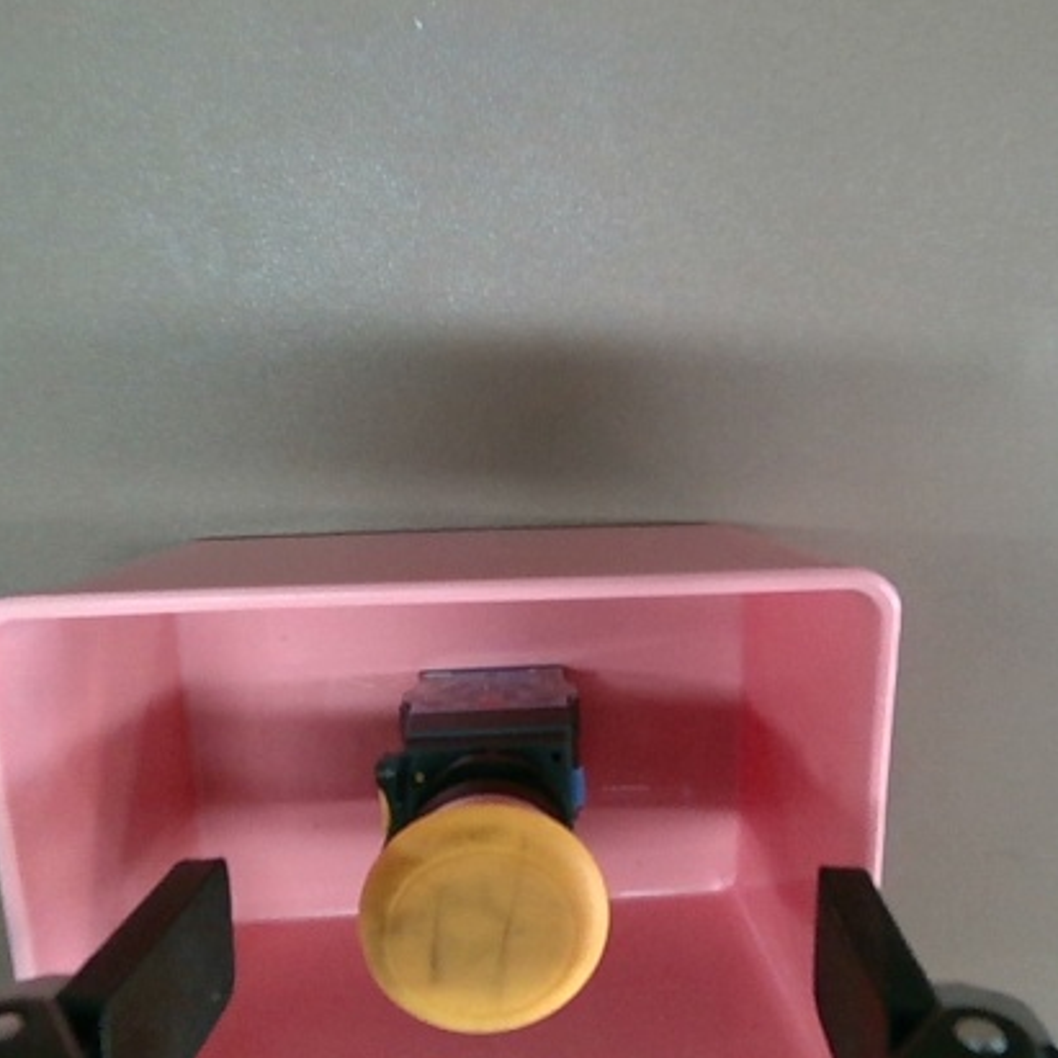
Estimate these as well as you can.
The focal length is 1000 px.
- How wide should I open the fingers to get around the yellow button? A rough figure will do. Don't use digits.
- Four centimetres.
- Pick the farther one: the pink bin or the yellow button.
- The pink bin.
